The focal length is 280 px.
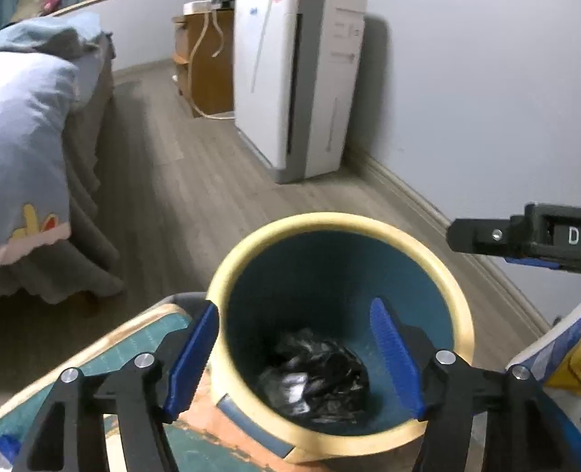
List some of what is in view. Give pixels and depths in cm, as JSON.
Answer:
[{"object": "white appliance", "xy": [296, 83], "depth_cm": 61.3}, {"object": "wooden cabinet", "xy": [205, 60], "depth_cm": 97.8}, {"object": "wall", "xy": [477, 70], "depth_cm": 42.0}]

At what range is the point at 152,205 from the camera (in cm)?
72.4

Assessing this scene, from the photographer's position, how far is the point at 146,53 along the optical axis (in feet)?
6.59

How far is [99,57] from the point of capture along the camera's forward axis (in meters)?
0.61

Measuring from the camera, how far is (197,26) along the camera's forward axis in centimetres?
86.8

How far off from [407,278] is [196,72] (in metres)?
1.16

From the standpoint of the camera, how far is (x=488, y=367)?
1.436ft

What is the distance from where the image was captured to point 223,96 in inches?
44.98

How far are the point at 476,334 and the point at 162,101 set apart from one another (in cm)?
173.9

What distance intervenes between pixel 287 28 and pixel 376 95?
13.18 inches

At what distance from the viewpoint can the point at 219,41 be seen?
933 millimetres

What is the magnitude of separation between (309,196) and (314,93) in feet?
0.95

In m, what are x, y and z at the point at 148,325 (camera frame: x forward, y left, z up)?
(0.241, 0.141, -0.088)

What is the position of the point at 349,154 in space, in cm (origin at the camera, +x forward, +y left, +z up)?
(89.6, -19.8, 27.1)

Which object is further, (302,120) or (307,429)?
(302,120)

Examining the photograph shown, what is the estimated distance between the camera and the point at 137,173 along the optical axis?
2.733ft

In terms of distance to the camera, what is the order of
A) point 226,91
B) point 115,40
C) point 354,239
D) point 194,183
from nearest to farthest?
point 354,239
point 194,183
point 226,91
point 115,40

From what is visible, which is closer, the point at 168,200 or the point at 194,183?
the point at 168,200
